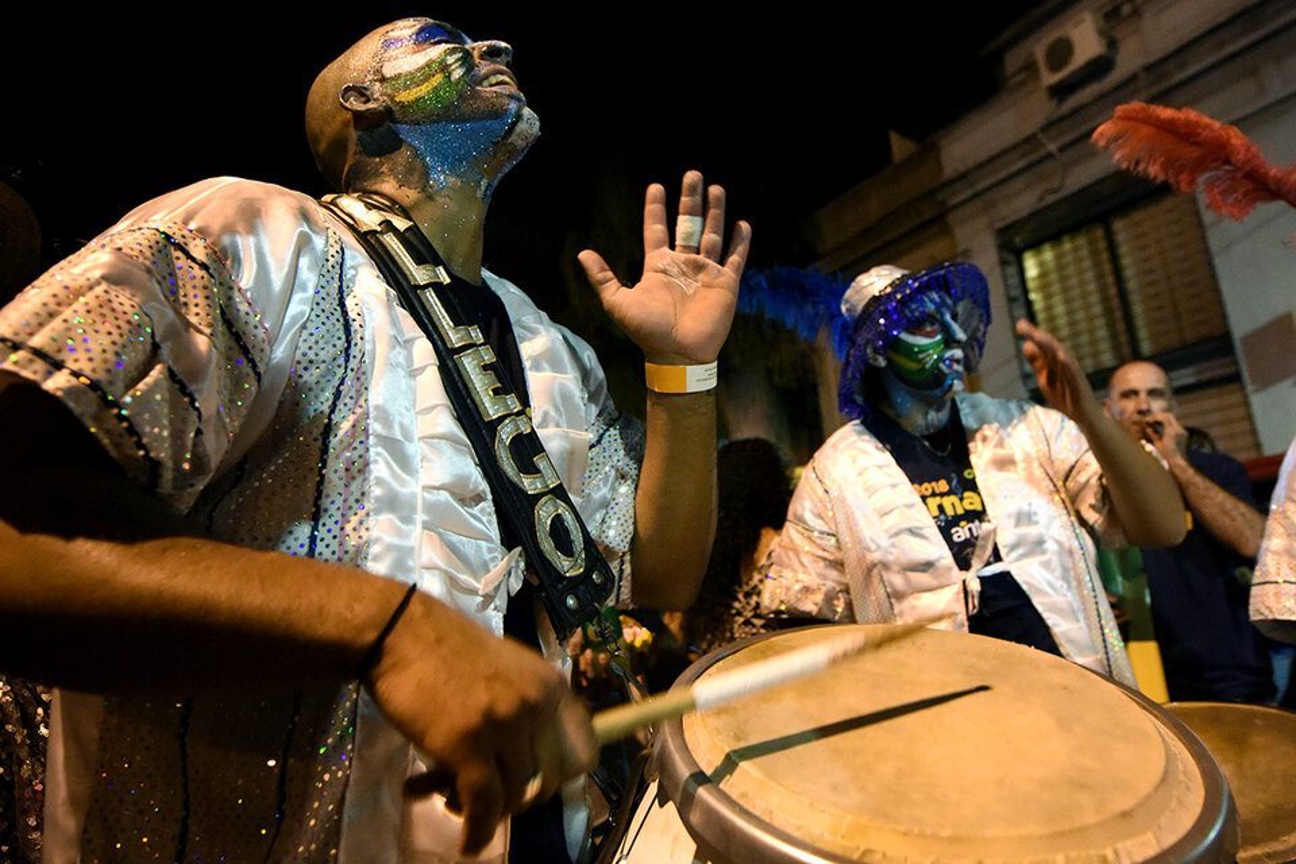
Q: Which of the two, the point at (282, 461) or the black and silver shoulder strap, is further from the camera?
A: the black and silver shoulder strap
Q: The black cord bracelet or the man with glittered face seen at (964, 485): which one is nearer the camera?
A: the black cord bracelet
Q: Checking: how far is the wooden drumstick from my camera right now (inches)?
A: 22.4 in
Q: Between the point at (674, 517) and the point at (488, 392), what's closest to the camera?
A: the point at (488, 392)
Q: what is distance of the point at (80, 324) to the camera
Measure in inches.
A: 18.7 in
Q: How far off is the black cord bracelet seen at (384, 635) from the black and silver shoulder strap seen at (486, 416) (inches)?
A: 11.5 in
Q: How much distance lies between the man with glittered face seen at (964, 485) and the wooden drumstick seen at (745, 679), point to point (inches)?
A: 37.9 in
